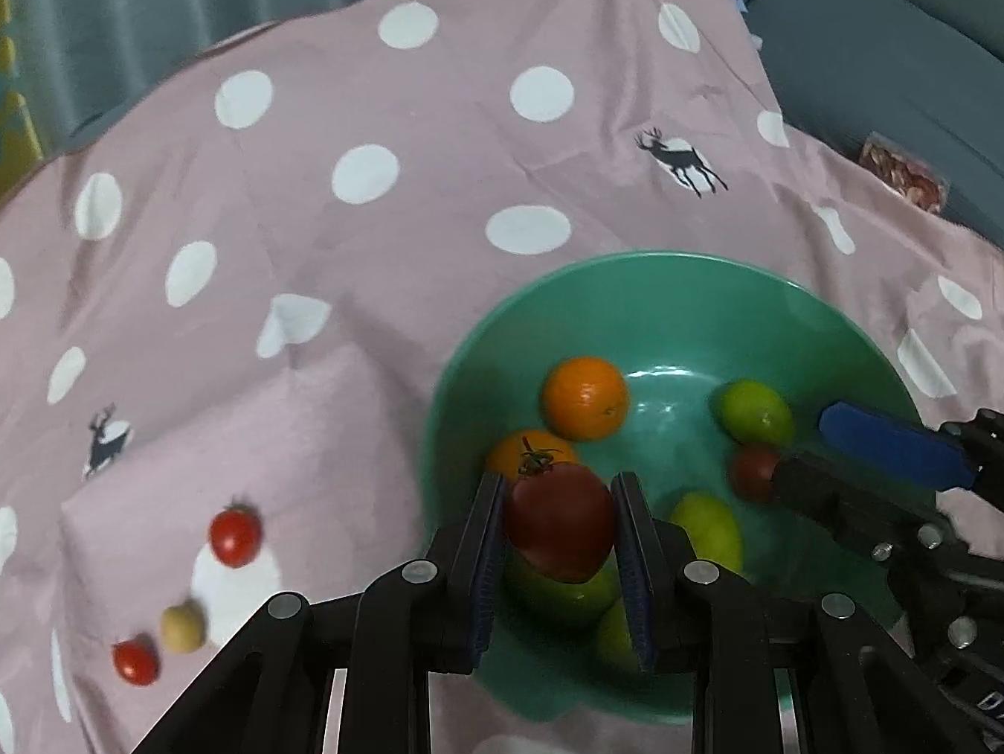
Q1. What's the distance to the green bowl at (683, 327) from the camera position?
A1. 0.244 m

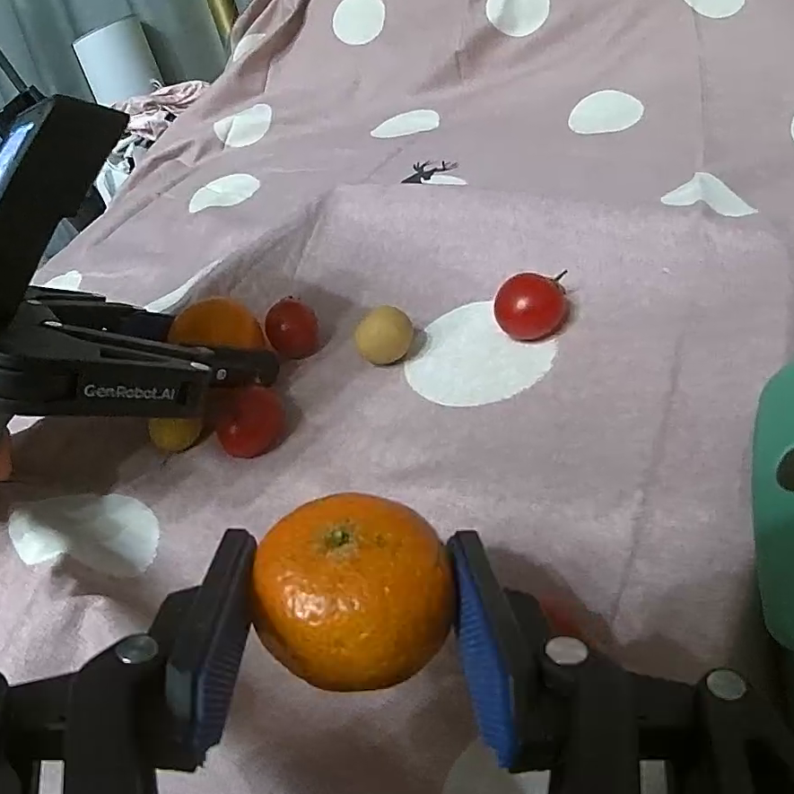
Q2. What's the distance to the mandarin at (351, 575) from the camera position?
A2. 0.096 m

